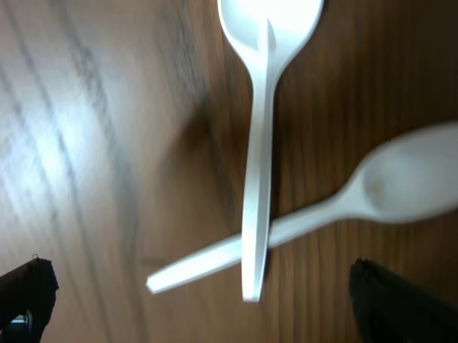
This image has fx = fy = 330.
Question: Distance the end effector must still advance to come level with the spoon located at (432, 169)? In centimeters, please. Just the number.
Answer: 4.9

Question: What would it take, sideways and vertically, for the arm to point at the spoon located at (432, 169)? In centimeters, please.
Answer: 9.7 to the right / 1.0 up

